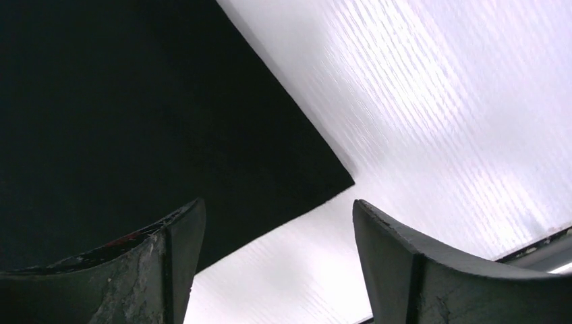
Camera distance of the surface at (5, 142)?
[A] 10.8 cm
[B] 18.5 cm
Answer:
B
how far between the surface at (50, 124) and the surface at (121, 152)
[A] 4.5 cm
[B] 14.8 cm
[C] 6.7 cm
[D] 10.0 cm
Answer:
A
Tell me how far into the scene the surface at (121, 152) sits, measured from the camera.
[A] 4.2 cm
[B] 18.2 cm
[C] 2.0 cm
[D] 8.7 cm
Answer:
B
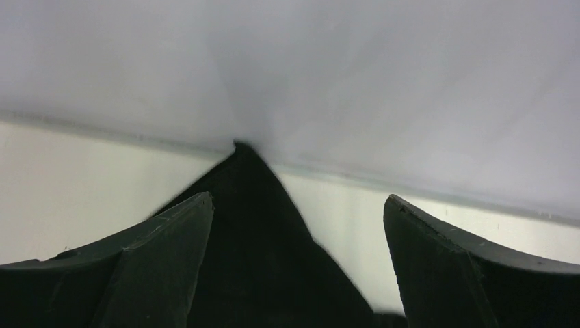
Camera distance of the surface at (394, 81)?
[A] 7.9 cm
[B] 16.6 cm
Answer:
B
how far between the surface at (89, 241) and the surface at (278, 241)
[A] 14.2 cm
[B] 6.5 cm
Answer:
A
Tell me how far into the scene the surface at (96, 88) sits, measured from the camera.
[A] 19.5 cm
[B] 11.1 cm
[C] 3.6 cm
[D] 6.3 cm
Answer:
A
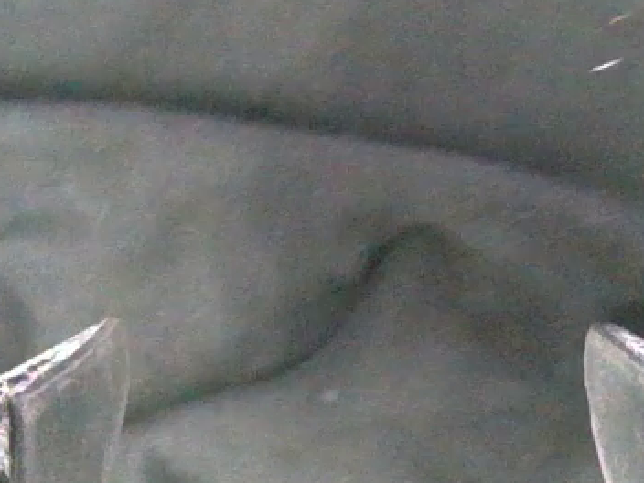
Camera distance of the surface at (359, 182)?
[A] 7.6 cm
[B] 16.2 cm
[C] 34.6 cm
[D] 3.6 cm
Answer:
B
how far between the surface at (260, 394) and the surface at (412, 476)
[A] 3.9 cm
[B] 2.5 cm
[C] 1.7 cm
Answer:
A
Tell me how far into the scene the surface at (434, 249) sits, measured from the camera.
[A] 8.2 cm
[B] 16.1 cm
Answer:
B
